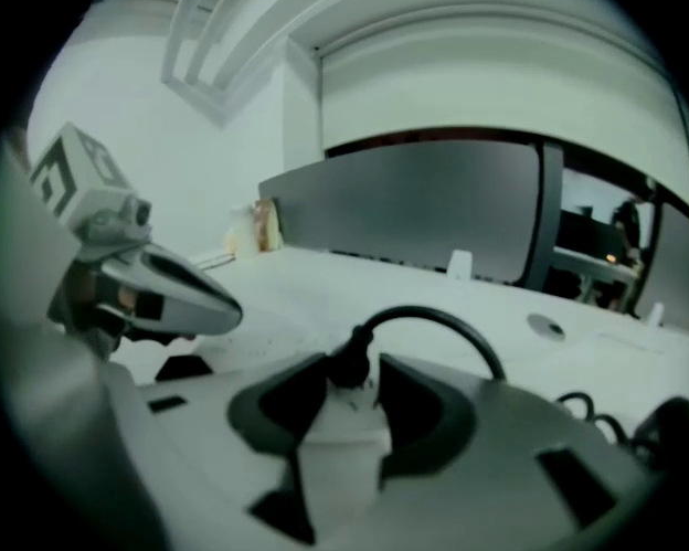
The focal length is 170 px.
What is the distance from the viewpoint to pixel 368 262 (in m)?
0.398

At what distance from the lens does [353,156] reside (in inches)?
12.57

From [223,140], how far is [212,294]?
139.7cm

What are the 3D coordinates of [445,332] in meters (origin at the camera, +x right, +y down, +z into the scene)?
(0.118, 0.068, 0.171)

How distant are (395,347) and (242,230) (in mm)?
540

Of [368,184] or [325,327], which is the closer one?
[325,327]

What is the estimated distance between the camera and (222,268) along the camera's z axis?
0.425m

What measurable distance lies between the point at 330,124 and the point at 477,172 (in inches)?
28.41

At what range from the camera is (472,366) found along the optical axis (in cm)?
12.4

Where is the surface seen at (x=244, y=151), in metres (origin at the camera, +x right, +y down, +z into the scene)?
(-0.567, -0.692, 0.728)

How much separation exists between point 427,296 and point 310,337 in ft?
0.608

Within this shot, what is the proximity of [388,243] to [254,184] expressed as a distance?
0.818 metres

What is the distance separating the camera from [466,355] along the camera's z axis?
137 mm

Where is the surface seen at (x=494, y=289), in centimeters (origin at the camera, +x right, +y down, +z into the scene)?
(27.0, 2.6, 23.7)

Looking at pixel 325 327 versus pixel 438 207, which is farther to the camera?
pixel 438 207

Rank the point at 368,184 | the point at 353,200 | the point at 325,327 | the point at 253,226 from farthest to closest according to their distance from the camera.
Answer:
the point at 253,226
the point at 353,200
the point at 368,184
the point at 325,327

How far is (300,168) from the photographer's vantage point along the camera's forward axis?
0.417 meters

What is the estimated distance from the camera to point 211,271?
0.414 meters

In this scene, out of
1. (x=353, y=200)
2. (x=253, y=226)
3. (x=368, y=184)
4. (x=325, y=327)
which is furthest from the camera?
(x=253, y=226)

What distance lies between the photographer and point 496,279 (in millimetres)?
245

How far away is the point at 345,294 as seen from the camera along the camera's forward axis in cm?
26.9

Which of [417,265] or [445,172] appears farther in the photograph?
[417,265]

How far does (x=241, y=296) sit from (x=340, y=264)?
0.225 m
